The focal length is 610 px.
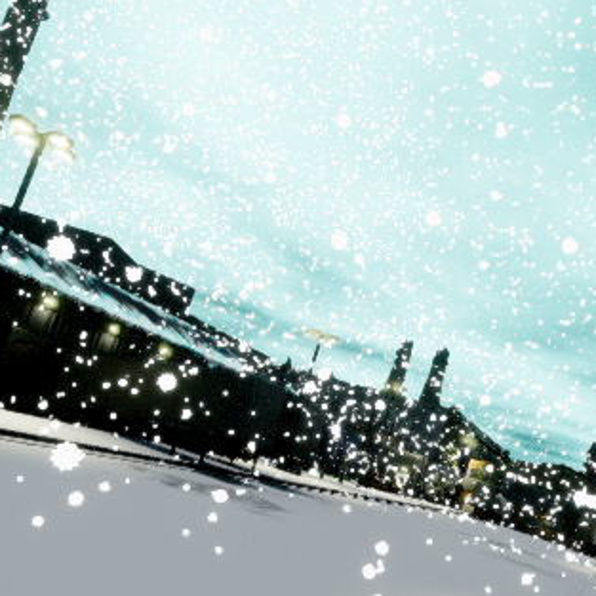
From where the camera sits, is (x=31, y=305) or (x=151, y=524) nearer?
(x=151, y=524)

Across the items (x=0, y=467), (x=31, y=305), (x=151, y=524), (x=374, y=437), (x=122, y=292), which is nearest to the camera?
(x=151, y=524)

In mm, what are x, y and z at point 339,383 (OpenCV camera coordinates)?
(4911, 10129, 67930)

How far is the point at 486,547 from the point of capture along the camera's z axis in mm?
31634

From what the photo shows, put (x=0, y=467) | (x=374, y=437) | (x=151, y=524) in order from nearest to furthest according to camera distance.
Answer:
(x=151, y=524) < (x=0, y=467) < (x=374, y=437)

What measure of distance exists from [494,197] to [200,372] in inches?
715

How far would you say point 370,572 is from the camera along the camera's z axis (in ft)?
22.3

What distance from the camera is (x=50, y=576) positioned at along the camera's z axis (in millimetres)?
7127

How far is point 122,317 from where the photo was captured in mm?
31849

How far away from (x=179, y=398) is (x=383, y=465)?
4883 cm

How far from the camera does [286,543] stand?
1419 centimetres

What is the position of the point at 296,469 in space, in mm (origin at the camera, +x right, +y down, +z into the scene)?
(-36, 12005, 40775)

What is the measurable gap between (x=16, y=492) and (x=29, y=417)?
44.3 feet

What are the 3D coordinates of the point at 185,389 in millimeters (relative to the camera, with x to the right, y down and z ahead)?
(-4852, 4209, 26767)

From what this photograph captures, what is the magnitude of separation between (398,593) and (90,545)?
21.8 feet

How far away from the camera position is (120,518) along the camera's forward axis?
11.5m

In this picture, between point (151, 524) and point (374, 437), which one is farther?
point (374, 437)

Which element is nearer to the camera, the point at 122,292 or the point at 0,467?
the point at 0,467

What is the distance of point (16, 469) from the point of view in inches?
530

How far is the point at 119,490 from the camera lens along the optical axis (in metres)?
14.7

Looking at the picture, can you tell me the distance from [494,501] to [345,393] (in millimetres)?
22224

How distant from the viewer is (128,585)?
7602 millimetres

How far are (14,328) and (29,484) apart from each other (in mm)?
23476
